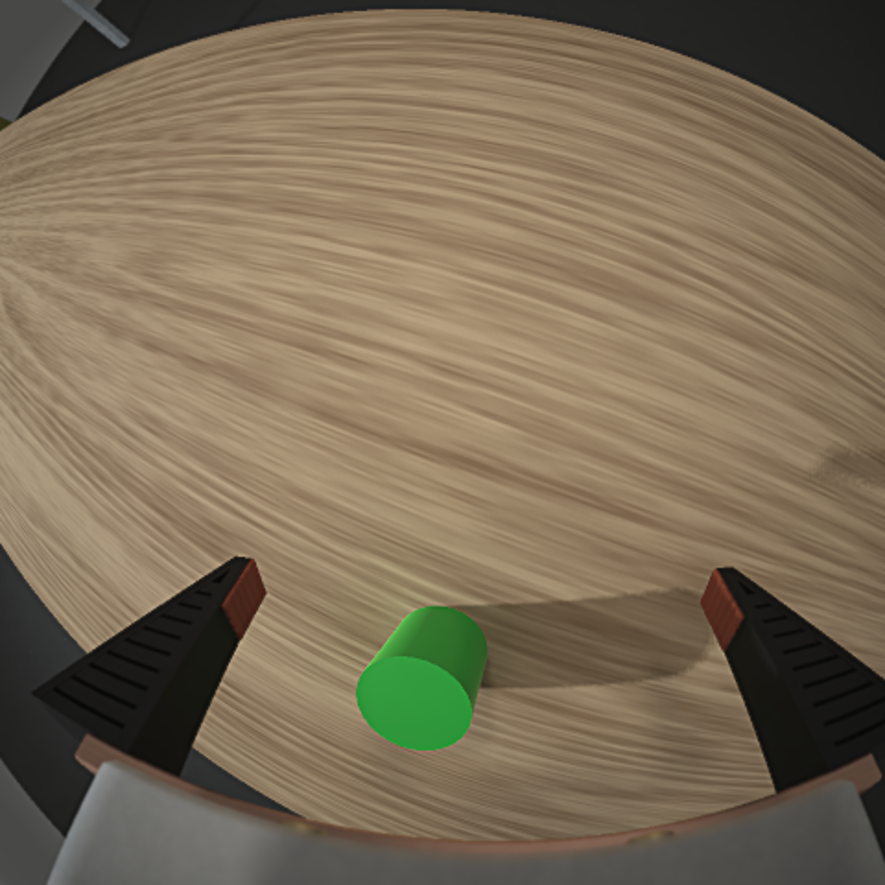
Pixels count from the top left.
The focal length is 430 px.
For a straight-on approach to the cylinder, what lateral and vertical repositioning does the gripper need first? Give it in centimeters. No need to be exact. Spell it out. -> left two centimetres; down six centimetres
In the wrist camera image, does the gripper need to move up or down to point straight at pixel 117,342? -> up
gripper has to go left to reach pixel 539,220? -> no
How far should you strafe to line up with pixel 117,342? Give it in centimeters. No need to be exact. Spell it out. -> left twenty-four centimetres
